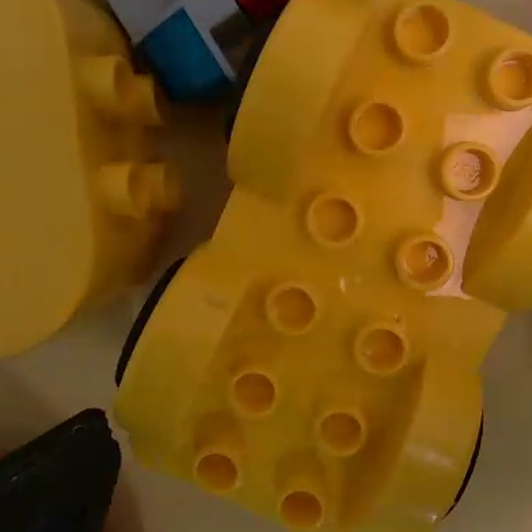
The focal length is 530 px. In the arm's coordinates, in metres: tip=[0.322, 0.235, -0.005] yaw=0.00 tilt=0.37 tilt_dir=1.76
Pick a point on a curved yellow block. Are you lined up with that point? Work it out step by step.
Curved yellow block: at (67, 186)
Spot straight below the gripper: (342, 441)
Gap right in the picture ≈ -0.039 m
Gap up in the picture ≈ 0.045 m
Picture right, in the arm's axes = (cos(yaw), sin(yaw)) = (cos(0.00), sin(0.00)) = (1.000, 0.000)
Picture up, in the arm's axes = (-sin(yaw), cos(yaw)) = (0.000, 1.000)
Move = gap right × picture right + gap up × picture up = -0.039 × (1.000, 0.000) + 0.045 × (0.000, 1.000) = (-0.039, 0.045) m
New position = tip + move = (0.322, 0.235) + (-0.039, 0.045) = (0.283, 0.280) m
Distance to move = √((-0.039)² + 0.045²) = 0.060 m
Lined up (within 0.02 m)? 0.060 ≥ 0.02, so no
